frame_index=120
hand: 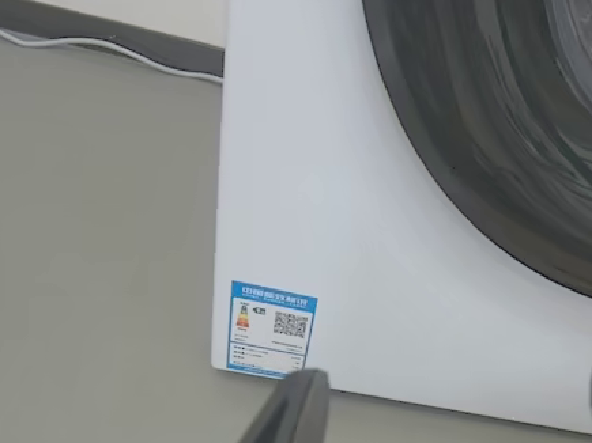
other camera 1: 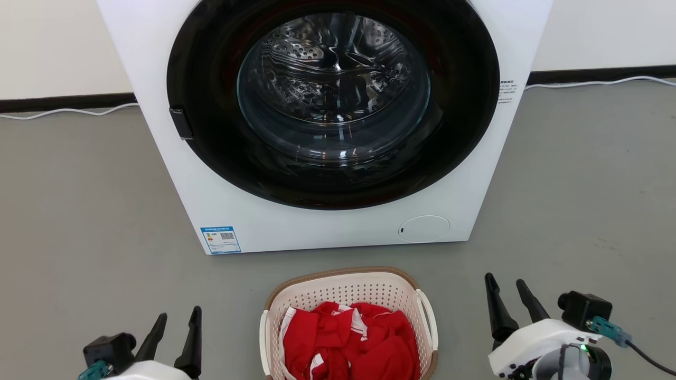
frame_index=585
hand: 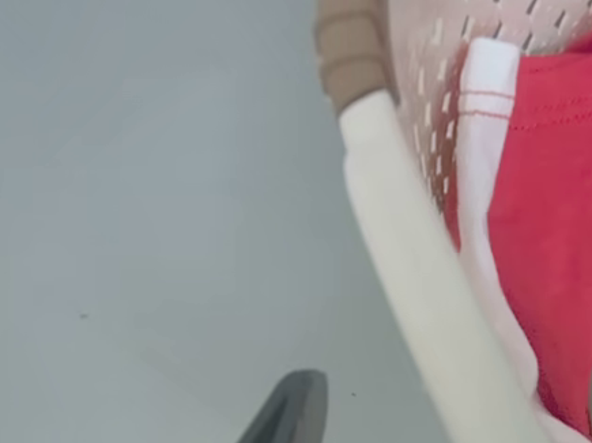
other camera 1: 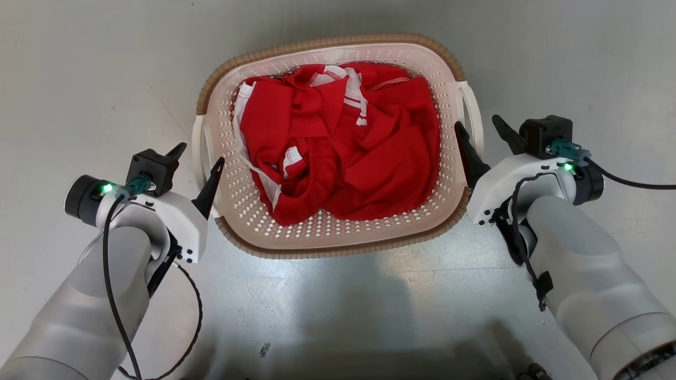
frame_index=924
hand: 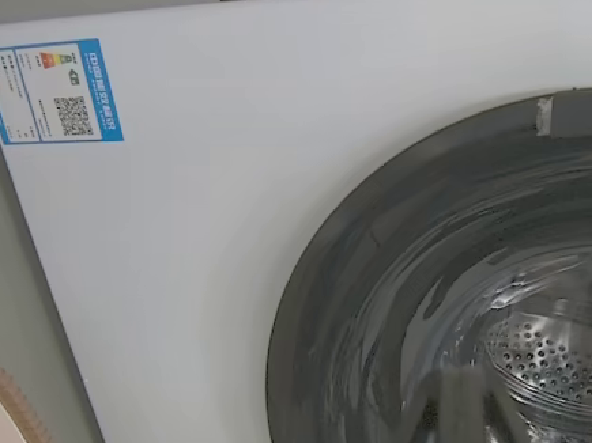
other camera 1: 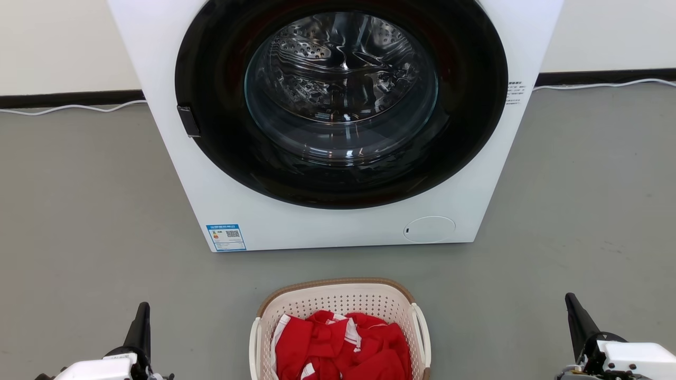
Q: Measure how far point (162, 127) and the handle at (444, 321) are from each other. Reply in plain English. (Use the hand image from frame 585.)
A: Measured in 3D, the distance from point (162, 127) to the handle at (444, 321) is 6.5 in.
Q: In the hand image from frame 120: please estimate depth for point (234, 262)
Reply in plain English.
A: The distance between the lens and point (234, 262) is 20.4 in.
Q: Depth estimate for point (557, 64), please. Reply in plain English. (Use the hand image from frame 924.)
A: The distance between the lens and point (557, 64) is 14.5 in.
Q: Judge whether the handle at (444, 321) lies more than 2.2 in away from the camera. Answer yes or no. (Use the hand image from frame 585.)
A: Yes
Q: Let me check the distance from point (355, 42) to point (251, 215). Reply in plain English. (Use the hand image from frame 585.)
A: Straight-line distance, point (355, 42) to point (251, 215): 5.1 in.
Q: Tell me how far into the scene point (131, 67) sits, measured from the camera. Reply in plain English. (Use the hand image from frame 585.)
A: Point (131, 67) is at a depth of 9.2 in.
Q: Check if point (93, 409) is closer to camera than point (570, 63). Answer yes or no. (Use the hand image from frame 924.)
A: No
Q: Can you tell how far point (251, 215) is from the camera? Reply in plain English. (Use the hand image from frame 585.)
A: In camera coordinates, point (251, 215) has a depth of 8.7 in.
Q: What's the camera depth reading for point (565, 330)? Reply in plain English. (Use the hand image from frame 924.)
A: The image puts point (565, 330) at a depth of 17.2 in.
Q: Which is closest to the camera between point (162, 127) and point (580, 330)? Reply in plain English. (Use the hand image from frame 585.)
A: Looking at point (162, 127) and point (580, 330), what sits nearer the lens is point (580, 330).
